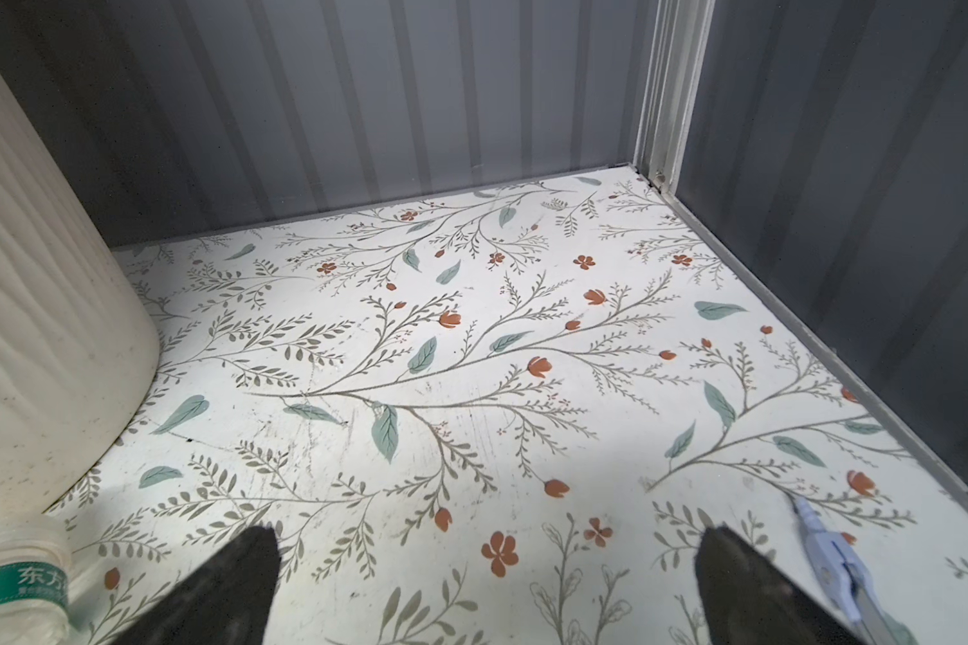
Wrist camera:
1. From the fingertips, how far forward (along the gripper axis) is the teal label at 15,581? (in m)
0.046 m
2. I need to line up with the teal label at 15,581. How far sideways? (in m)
Left 0.185 m
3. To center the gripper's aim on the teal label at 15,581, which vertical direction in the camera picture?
Down
